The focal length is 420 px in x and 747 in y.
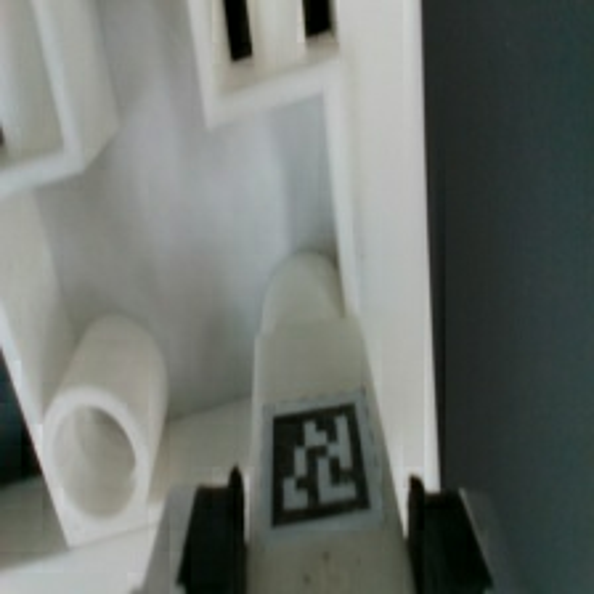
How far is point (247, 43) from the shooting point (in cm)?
13.0

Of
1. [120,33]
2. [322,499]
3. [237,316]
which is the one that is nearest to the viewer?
[322,499]

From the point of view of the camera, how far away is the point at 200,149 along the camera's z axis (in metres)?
0.139

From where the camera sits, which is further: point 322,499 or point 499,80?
point 499,80

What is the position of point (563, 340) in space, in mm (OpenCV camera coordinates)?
(100, 10, 160)

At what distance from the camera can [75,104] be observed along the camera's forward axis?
112mm

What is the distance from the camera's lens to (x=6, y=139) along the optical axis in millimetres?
120

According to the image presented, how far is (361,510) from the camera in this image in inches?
2.86

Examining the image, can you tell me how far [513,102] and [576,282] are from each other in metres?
0.048

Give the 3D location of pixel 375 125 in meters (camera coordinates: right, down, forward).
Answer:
(0.020, -0.025, 0.113)

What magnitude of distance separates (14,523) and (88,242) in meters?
0.068

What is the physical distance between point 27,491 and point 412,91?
0.162 metres

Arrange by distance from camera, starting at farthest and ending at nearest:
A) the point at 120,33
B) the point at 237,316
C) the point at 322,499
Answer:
1. the point at 237,316
2. the point at 120,33
3. the point at 322,499

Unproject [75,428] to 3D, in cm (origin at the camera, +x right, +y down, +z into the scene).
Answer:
(-7.7, 2.6, 14.3)

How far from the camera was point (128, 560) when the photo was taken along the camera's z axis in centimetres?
14.1

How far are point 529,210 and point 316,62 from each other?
0.286 feet

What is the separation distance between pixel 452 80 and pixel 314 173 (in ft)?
0.158

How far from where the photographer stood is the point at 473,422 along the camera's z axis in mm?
167

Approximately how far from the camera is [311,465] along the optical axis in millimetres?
78

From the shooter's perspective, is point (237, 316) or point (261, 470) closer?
point (261, 470)

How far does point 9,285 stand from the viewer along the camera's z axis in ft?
0.406

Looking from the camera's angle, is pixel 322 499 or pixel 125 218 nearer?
pixel 322 499

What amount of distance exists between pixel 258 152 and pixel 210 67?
33 millimetres
